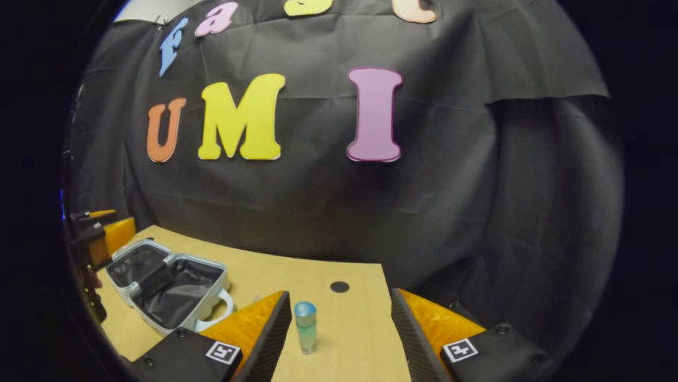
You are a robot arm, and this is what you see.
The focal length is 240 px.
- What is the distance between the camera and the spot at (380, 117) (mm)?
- 682 millimetres.
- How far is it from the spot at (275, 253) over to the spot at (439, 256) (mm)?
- 580 millimetres.
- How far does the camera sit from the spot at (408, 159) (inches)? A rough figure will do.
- 28 inches.
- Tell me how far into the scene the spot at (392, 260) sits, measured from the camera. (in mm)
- 779 millimetres.
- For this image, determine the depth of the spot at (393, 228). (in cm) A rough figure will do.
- 75 centimetres.
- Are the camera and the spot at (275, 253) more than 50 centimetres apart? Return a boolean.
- True
